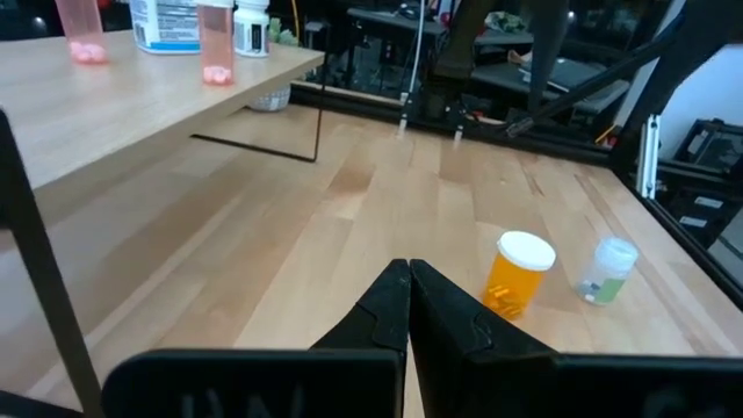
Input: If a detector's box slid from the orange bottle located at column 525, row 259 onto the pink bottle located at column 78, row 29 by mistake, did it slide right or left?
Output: Left
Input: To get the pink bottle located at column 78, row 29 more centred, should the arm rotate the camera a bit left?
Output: Yes
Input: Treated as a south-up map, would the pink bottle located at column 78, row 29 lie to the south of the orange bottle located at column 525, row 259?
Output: Yes
